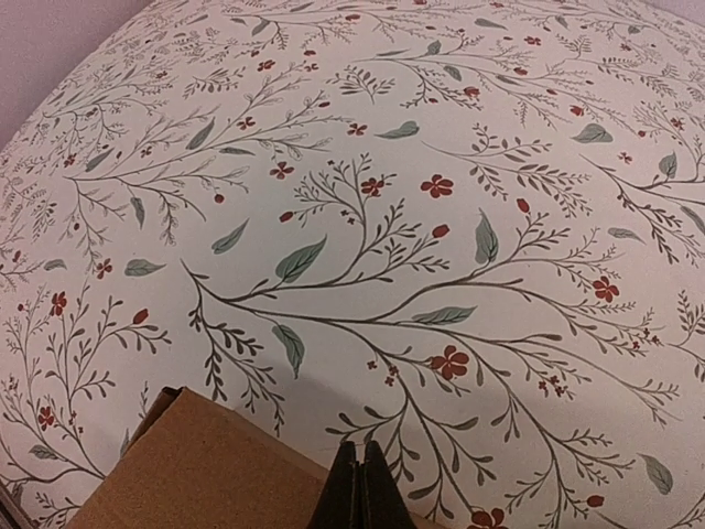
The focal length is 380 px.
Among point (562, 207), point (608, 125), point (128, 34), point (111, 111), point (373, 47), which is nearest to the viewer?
point (562, 207)

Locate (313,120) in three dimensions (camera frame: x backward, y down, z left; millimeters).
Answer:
(-240, -95, 27)

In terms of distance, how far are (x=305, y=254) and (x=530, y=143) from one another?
15.1cm

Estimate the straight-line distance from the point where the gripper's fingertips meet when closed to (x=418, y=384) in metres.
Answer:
0.064

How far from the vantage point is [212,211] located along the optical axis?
0.214 meters

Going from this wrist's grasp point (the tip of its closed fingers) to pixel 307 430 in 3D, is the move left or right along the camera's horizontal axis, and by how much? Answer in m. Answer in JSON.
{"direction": "left", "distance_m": 0.021}

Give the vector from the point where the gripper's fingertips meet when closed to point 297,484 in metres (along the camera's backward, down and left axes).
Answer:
(-0.001, 0.011, 0.017)

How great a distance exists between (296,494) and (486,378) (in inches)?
3.67

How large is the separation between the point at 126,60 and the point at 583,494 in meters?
0.581

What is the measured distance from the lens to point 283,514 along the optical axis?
0.088 meters

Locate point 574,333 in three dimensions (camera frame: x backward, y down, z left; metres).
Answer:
(-0.151, 0.033, -0.101)

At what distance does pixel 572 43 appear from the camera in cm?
26.2

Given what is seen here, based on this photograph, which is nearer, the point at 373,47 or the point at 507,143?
the point at 507,143

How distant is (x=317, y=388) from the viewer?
15.6 centimetres

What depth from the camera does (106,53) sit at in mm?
405

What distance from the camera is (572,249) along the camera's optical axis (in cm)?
17.0

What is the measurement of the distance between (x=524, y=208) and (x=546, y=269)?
0.037 m

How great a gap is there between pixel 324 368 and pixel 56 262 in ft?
0.719

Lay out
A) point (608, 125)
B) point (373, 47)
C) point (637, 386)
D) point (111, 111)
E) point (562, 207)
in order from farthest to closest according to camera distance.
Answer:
point (111, 111) > point (373, 47) > point (608, 125) > point (562, 207) > point (637, 386)

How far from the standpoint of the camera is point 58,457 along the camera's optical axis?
0.148 metres

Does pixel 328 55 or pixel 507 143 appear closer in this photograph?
pixel 507 143

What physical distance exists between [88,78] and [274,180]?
1.285 ft

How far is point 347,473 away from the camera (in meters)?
0.074

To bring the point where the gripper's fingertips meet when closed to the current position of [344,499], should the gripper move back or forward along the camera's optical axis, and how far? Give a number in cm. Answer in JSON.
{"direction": "back", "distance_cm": 2.8}

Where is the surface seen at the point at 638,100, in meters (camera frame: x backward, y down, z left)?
(-0.218, -0.127, -0.224)

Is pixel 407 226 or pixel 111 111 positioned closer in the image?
pixel 407 226

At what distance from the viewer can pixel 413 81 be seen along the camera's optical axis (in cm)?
24.9
